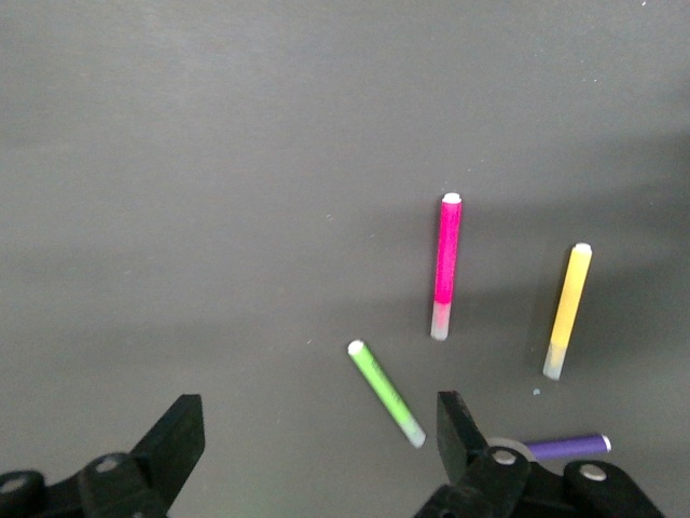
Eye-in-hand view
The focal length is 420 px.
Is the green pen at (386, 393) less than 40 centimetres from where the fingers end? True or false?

True

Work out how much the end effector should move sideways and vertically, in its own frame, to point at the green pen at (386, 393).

Right: 4.7 centimetres, down: 8.4 centimetres

